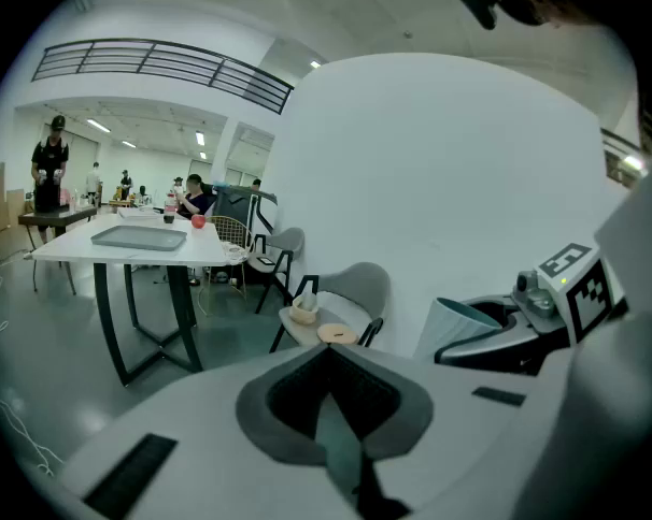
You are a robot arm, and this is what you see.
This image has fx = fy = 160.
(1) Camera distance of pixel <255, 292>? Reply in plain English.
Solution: Relative to the camera, pixel <255, 292> sits at a depth of 1706 mm.
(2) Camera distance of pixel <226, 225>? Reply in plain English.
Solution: Relative to the camera, pixel <226, 225> sits at a depth of 1478 mm.
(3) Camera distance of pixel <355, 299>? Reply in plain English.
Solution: Relative to the camera, pixel <355, 299> sits at a depth of 1016 mm.
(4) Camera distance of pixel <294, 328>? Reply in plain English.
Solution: Relative to the camera, pixel <294, 328> sits at a depth of 723 mm.
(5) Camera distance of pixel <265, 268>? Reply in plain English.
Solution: Relative to the camera, pixel <265, 268> sits at a depth of 1319 mm.
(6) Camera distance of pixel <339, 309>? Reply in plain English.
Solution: Relative to the camera, pixel <339, 309> sits at a depth of 1175 mm.
